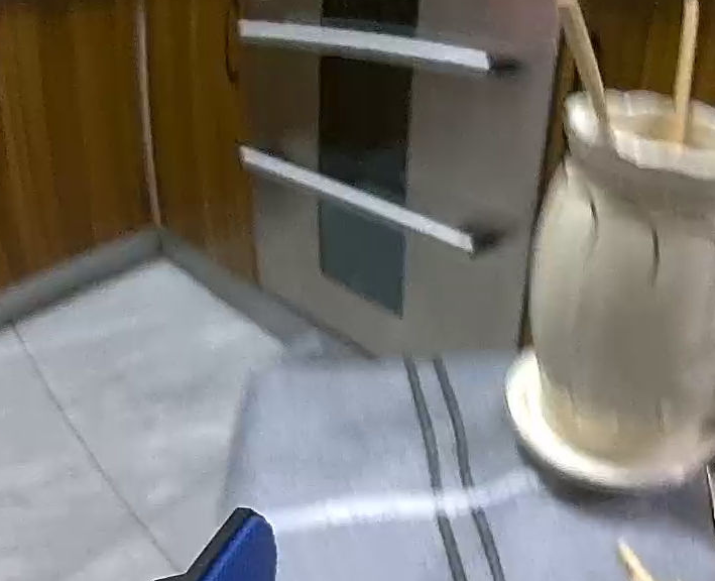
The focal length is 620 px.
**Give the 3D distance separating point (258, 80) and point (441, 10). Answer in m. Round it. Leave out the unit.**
0.41

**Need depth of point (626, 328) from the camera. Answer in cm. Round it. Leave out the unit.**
20

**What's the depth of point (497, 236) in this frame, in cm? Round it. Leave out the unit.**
72

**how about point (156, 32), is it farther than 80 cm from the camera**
Yes.

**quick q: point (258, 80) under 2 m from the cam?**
Yes.

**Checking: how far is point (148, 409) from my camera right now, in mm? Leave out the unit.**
1097

